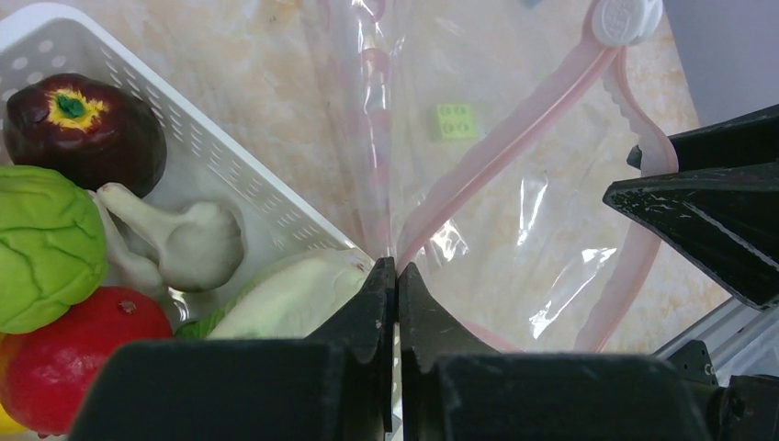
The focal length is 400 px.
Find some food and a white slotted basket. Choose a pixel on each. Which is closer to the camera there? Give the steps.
Food: pixel (52, 238), depth ≈ 16.1 cm
White slotted basket: pixel (55, 41), depth ≈ 20.2 cm
Depths: 16.1 < 20.2
Answer: food
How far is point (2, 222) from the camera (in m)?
0.149
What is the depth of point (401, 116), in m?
0.367
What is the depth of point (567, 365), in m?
0.032
